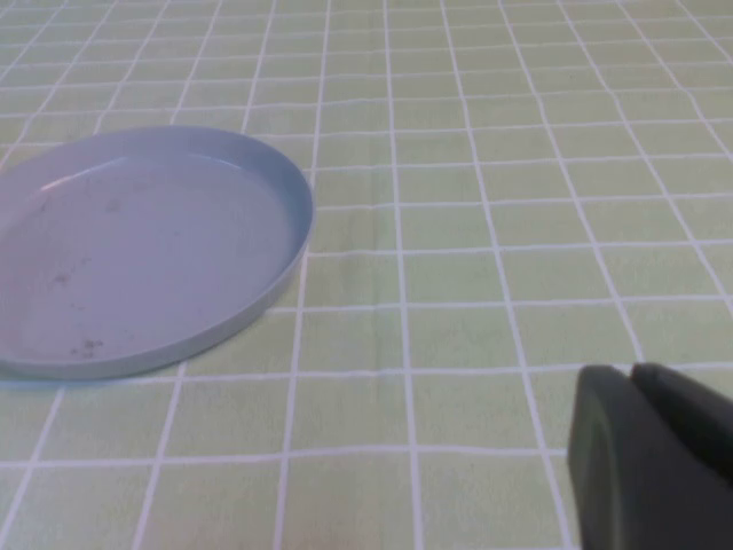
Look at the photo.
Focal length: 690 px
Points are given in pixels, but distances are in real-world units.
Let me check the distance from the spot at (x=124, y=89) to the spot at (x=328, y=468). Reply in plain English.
As the crow flies, the spot at (x=124, y=89) to the spot at (x=328, y=468) is 14 inches.
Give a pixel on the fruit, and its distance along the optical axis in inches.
I can't see the fruit here.
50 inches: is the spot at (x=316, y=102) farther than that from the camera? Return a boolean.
False
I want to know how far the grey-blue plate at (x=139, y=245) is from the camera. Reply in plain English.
The camera sees the grey-blue plate at (x=139, y=245) at a depth of 15 inches.
